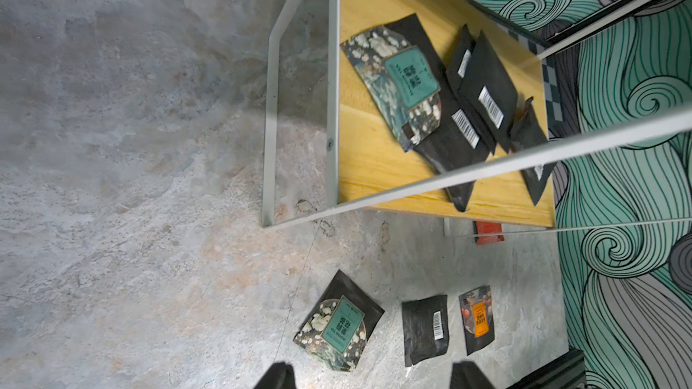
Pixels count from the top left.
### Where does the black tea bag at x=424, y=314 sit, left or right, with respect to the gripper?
right

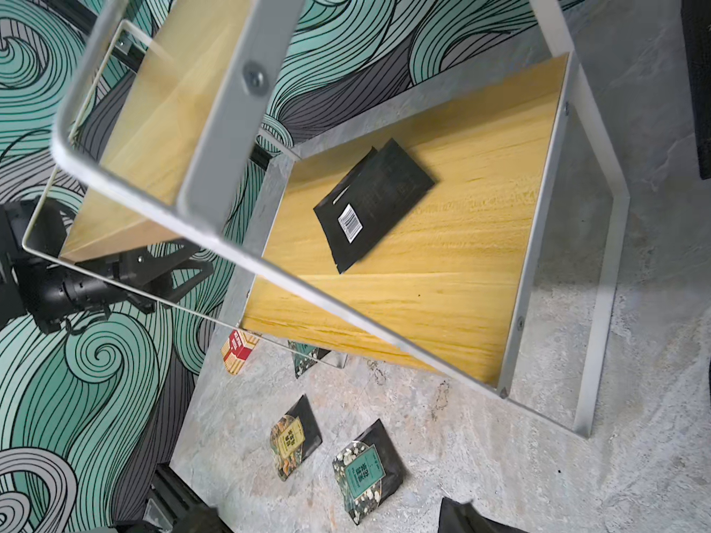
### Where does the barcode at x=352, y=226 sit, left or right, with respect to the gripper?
right

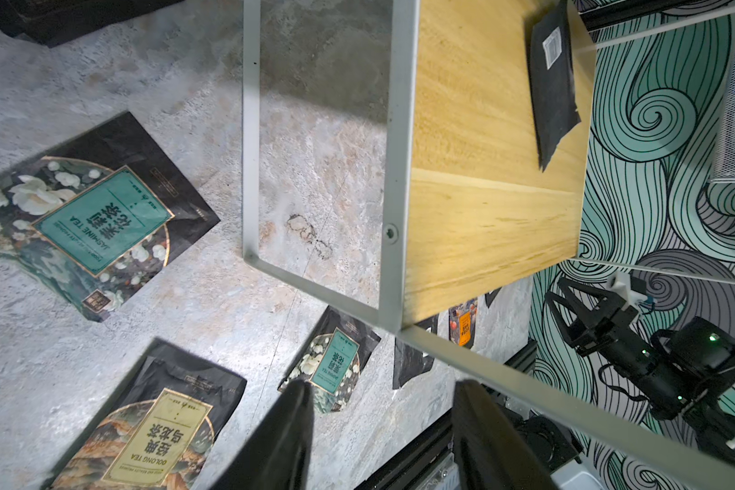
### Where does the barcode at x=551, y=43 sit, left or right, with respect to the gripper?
right

